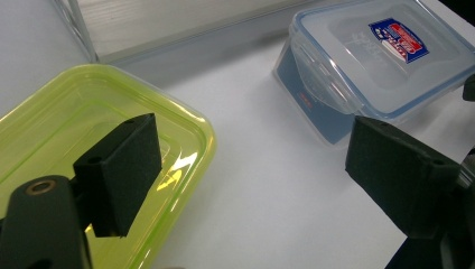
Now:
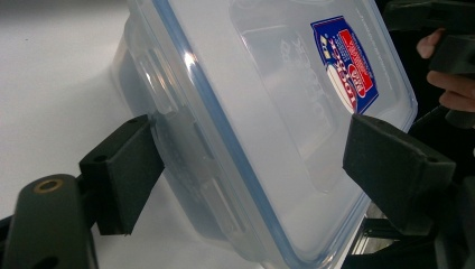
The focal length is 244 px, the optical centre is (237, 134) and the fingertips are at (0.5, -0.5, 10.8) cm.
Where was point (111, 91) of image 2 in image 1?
[274, 81]
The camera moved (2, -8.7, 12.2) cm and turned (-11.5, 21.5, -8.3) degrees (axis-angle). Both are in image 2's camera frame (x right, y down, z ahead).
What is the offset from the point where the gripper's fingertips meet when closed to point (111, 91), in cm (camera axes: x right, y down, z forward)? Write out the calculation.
In image 1: (274, 81)
Lens distortion: small
Without the rotation = (274, 81) rotated by (11.5, -21.5, 8.3) degrees = (192, 25)
Parallax in x = 192 − 111 = 81 px
Pixels from centre = 192 − 237 = -45 px
Depth = (focal length × move right − pixels from centre × move ahead) / parallax = (244 × 2 − (-45) × 12.2) / 81 = (488 − (-549)) / 81 = 1037 / 81 = 12.8 cm
Right of the camera = (x − centre x) × depth / focal length = (111 − 237) × 12.8 / 244 = -6.6 cm
Down from the camera = (y − centre y) × depth / focal length = (91 − 134) × 12.8 / 244 = -2.3 cm
From the fingertips = (right, down, depth) − fingertips = (-6.6, -2.3, 12.8) − (0.5, -0.5, 10.8) = (-7.1, -1.8, 2.0) cm
Is that point where the fingertips would close? no
